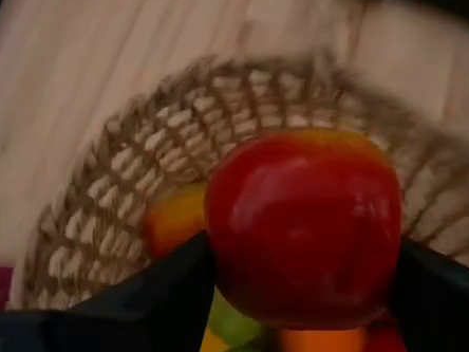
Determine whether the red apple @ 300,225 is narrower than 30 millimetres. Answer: No
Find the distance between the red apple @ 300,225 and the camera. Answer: Approximately 0.081 metres
